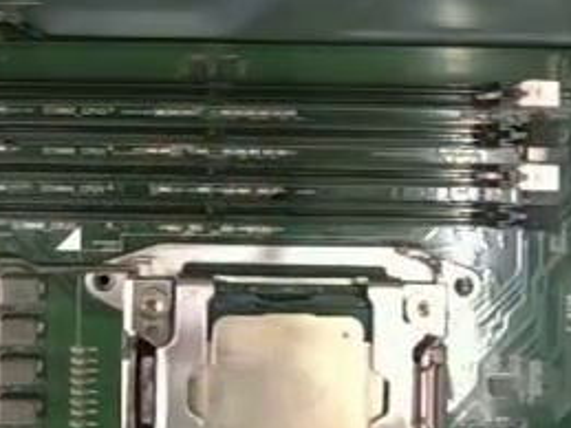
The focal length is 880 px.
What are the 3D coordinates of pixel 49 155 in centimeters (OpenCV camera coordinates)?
(-6.1, -1.5, 22.0)

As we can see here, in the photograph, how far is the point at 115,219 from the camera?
0.23 metres

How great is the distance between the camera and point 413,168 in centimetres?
23.7

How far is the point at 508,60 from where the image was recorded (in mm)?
240

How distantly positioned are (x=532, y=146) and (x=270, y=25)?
0.236 ft

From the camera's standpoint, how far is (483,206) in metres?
0.24

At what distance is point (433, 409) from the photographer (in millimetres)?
238

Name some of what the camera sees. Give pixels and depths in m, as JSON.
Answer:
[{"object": "cpu", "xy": [287, 391], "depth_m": 0.229}, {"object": "thin locking lever", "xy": [49, 265], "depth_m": 0.223}]

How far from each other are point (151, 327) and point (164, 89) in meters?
0.06

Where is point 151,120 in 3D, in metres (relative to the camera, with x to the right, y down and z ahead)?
(-0.035, -0.024, 0.225)

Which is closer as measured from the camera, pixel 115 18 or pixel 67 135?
pixel 115 18

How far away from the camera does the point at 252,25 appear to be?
20.7 centimetres

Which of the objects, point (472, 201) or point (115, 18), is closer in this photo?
point (115, 18)

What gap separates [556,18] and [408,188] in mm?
57

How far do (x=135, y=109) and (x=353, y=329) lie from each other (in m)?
0.08

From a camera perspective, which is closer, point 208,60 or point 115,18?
point 115,18

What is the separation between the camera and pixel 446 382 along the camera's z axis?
24.0 cm

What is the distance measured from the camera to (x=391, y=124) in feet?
0.77
